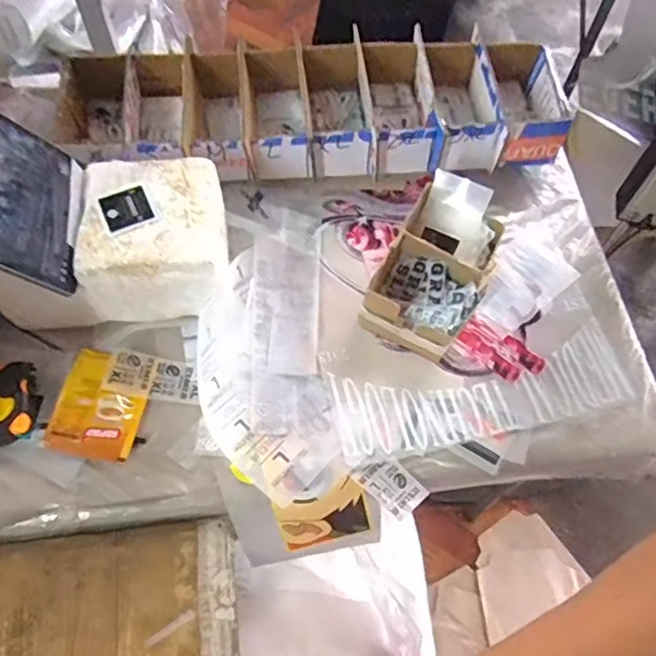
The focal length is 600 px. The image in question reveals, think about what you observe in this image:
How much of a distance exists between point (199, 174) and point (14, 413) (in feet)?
0.988

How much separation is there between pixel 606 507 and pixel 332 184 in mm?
1056

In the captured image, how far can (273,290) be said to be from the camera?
691 mm

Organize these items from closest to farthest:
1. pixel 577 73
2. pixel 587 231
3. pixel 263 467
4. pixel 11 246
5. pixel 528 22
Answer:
pixel 11 246, pixel 263 467, pixel 587 231, pixel 577 73, pixel 528 22

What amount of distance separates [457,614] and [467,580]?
76 millimetres

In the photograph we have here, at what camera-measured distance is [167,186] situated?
0.612 metres

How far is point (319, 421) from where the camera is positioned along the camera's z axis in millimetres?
615

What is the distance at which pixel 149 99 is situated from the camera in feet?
2.609

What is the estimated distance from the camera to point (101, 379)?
621 mm

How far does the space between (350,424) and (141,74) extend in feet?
1.795

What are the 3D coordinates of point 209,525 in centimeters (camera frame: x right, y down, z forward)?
(-11.8, 19.6, 58.9)

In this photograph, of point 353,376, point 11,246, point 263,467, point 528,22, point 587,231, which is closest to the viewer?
point 11,246

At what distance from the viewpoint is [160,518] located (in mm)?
582

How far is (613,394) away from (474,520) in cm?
78.4

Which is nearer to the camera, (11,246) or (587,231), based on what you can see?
(11,246)

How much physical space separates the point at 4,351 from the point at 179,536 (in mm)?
277

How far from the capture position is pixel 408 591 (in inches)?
42.53

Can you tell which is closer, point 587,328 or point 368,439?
point 368,439

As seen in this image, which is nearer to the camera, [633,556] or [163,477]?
[633,556]

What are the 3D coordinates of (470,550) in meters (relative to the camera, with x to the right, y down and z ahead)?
(0.317, 0.494, 1.324)

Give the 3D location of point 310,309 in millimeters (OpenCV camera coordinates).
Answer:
(-20, -21, 682)

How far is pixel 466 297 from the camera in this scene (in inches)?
25.38

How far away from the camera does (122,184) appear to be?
2.020 ft
